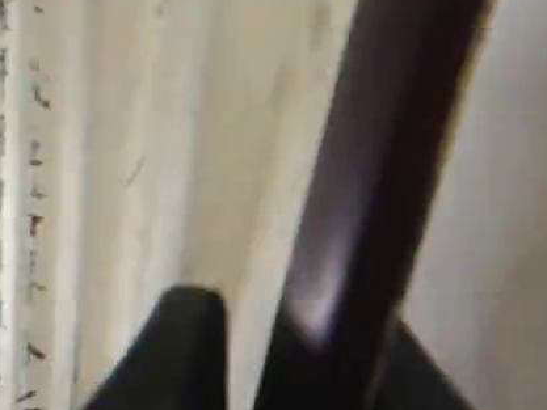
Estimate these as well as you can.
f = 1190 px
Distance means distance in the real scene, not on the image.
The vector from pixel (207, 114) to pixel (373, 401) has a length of 6.4 cm.
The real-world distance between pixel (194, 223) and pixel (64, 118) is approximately 2.9 cm.
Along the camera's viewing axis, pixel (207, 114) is 14.9 cm out.
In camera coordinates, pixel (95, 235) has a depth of 16.5 cm.
